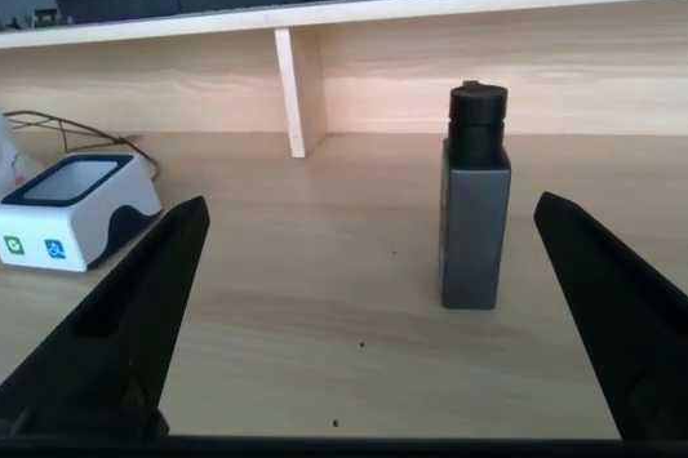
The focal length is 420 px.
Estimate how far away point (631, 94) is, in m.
0.49
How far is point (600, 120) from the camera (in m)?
0.52
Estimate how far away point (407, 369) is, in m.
0.25
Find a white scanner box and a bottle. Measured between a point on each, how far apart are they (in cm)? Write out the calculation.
White scanner box: at (62, 216), depth: about 34.0 cm
Bottle: at (473, 205), depth: about 23.8 cm
Gap across the image: about 30.1 cm
Depth gap = 34.0 - 23.8 = 10.2 cm
Straight-line distance = sqrt(gap across the image^2 + depth gap^2) = sqrt(30.1^2 + 10.2^2) = 31.8 cm
